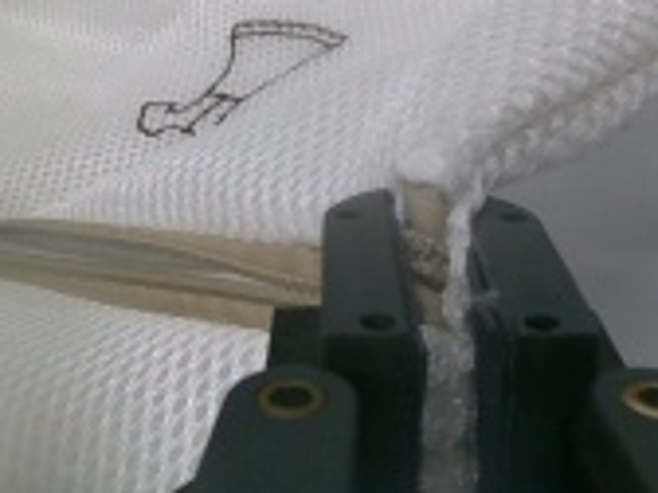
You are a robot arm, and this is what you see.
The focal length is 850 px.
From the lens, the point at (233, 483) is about 6.3 cm away.
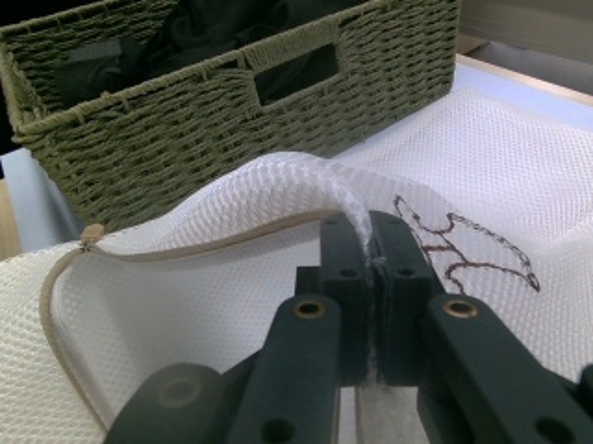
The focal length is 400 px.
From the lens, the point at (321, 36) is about 31.1 cm away.
